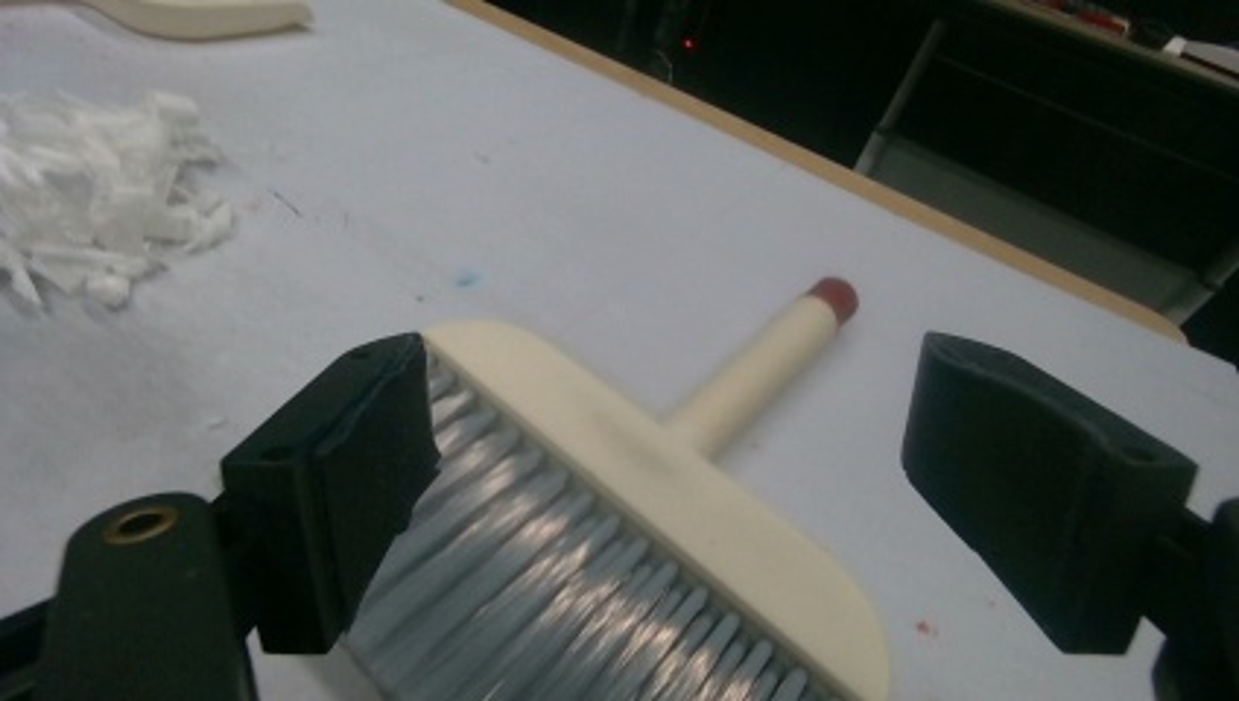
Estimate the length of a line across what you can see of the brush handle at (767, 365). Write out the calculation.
Actual span ≈ 2.1 cm
Endpoints: (748, 346), (785, 383)
Span in pixels = sqrt((785 - 748)^2 + (383 - 346)^2) = 52 px
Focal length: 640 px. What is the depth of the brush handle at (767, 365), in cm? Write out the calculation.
Distance = focal length * actual span / span in pixels = 640 * 2.1 / 52 = 25.8 cm
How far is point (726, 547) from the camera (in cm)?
18.3
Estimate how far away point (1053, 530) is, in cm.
7.2
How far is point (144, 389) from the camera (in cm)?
18.5
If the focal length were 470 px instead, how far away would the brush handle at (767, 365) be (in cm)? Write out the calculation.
Distance = focal length * actual span / span in pixels = 470 * 2.1 / 52 = 19.0 cm
